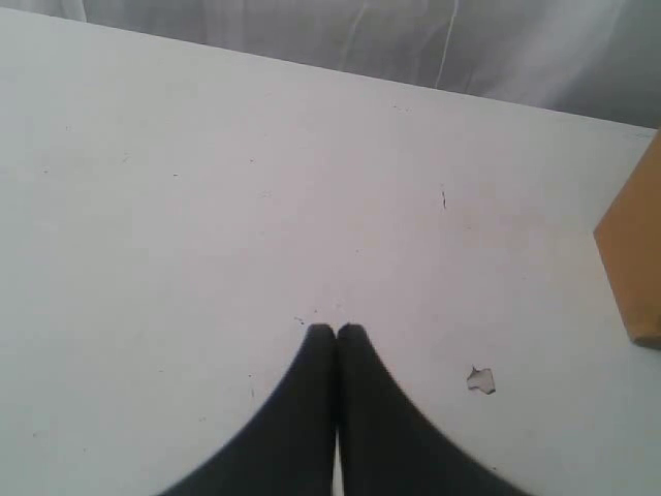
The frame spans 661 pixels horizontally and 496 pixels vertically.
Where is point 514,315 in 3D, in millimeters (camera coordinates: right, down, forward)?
(151, 74, 416)

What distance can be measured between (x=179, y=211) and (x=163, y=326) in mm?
126

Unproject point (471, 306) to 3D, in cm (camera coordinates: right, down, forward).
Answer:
(11.7, 6.6, 41.6)

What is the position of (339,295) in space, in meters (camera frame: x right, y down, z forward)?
(0.008, 0.056, 0.406)

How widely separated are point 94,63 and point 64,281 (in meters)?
0.379

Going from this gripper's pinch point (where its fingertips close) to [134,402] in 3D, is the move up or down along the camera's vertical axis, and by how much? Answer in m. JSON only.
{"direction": "down", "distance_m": 0.078}

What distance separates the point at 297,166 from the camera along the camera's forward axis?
21.02 inches

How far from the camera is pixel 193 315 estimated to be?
0.371 m

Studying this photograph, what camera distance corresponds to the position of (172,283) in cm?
39.1

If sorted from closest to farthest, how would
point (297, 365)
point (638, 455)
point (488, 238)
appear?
point (297, 365) < point (638, 455) < point (488, 238)

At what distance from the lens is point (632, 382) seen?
1.253 feet

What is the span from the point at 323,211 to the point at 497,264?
166 mm

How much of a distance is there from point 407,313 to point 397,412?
12.92 inches

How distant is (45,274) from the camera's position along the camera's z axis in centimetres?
38.2

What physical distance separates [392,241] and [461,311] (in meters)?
0.091

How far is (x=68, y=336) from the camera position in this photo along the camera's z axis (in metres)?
0.346

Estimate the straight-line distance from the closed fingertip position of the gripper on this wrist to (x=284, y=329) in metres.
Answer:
0.260

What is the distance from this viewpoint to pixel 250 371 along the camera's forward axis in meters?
0.343

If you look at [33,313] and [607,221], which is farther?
[607,221]

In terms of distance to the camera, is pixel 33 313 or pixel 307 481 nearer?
pixel 307 481

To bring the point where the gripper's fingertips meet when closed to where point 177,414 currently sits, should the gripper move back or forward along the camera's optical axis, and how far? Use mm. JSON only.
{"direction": "forward", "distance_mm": 195}

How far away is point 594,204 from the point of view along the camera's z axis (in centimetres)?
56.0

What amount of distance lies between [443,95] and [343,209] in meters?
0.320

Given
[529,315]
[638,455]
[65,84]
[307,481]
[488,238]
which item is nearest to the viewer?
[307,481]

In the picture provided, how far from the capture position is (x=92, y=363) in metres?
0.333

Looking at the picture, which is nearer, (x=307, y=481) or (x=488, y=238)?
(x=307, y=481)

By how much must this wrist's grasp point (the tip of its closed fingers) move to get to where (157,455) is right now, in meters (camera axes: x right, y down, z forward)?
(-0.100, 0.101, 0.176)
